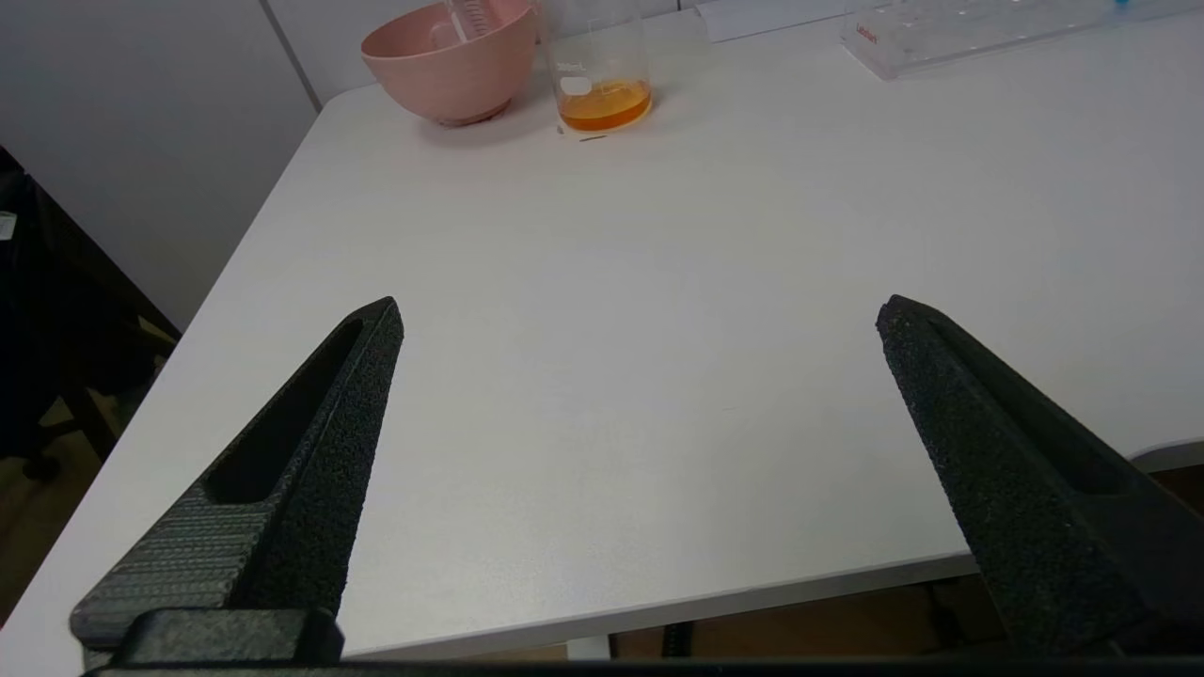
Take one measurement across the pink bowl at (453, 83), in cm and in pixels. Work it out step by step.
True size: about 12.8 cm
Opposite edges: (369, 68), (532, 59)
Size in pixels = sqrt((532 - 369)^2 + (68 - 59)^2) = 163 px
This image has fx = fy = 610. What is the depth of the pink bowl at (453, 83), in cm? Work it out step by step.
Distance = focal length * true size / size in pixels = 610 * 12.8 / 163 = 47.9 cm
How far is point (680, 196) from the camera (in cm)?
37.9
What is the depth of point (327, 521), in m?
0.086
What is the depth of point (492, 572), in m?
0.232
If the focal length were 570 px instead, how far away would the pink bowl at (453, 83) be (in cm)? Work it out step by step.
Distance = focal length * true size / size in pixels = 570 * 12.8 / 163 = 44.8 cm
